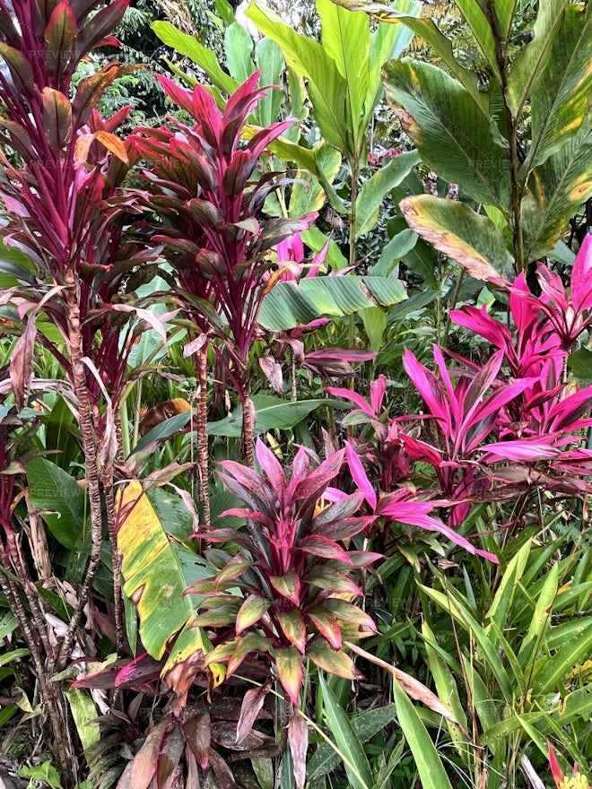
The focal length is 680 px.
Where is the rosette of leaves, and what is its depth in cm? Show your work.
Location: (286, 571)
Endpoints: (290, 698), (302, 447)
Size in the image = √((302 - 290)² + (698 - 447)²) = 251 px
True size ≈ 60.2 cm
Depth = focal length · true size / size in the image = 680 · 60.2 / 251 = 163.1 cm
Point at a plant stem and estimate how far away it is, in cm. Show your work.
Location: (88, 454)
Endpoints: (63, 665), (70, 267)
Size in the image = √((70 - 63)² + (665 - 267)²) = 398 px
True size ≈ 102.8 cm
Depth = focal length · true size / size in the image = 680 · 102.8 / 398 = 175.6 cm
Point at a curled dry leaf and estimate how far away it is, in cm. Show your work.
Location: (409, 685)
Endpoints: (345, 641), (461, 729)
Size in the image = √((461 - 345)² + (729 - 641)²) = 146 px
True size ≈ 34.5 cm
Depth = focal length · true size / size in the image = 680 · 34.5 / 146 = 160.7 cm
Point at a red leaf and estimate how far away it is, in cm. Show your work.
Location: (22, 363)
Endpoints: (17, 408), (30, 317)
Size in the image = √((30 - 17)² + (408 - 317)²) = 92 px
True size ≈ 20.6 cm
Depth = focal length · true size / size in the image = 680 · 20.6 / 92 = 152.3 cm
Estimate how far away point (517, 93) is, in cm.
231.4
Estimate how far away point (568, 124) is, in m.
2.339
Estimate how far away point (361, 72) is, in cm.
263.7
